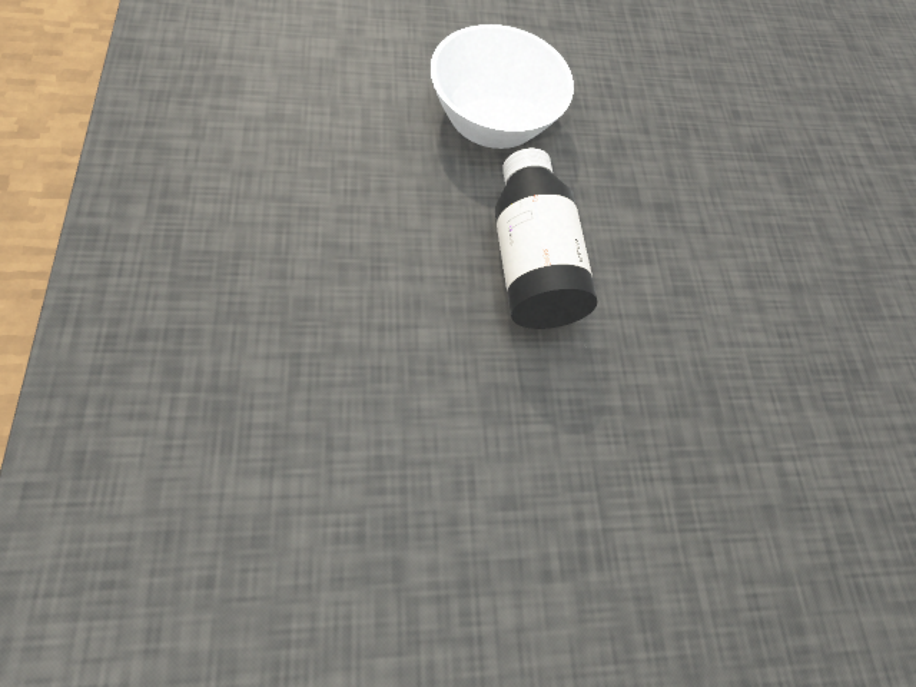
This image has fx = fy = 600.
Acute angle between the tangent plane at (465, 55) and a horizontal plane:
65°
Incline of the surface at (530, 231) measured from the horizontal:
32°
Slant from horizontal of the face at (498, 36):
68°
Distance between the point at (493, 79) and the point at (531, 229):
165mm
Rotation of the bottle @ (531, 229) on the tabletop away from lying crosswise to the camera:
84°
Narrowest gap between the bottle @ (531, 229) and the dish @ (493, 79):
20mm
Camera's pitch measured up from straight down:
26°
